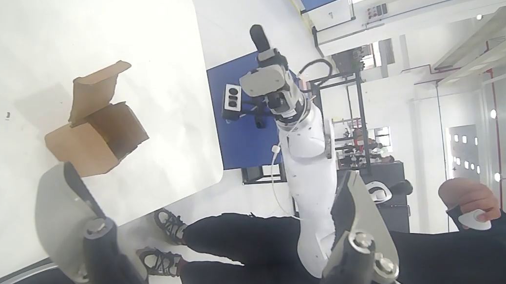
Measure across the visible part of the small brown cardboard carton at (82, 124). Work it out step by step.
Physical size ≈ 12.0 cm
Edges: (50, 132), (133, 112)
Size in the image = √((133 - 50)² + (132 - 112)²) = 85 px
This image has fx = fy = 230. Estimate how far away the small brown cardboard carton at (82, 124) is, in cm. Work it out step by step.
Depth = focal length · physical size / size in the image = 230 · 12.0 / 85 = 32.5 cm
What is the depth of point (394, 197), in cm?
303.2
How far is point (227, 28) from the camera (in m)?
2.380
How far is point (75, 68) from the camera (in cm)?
39.5
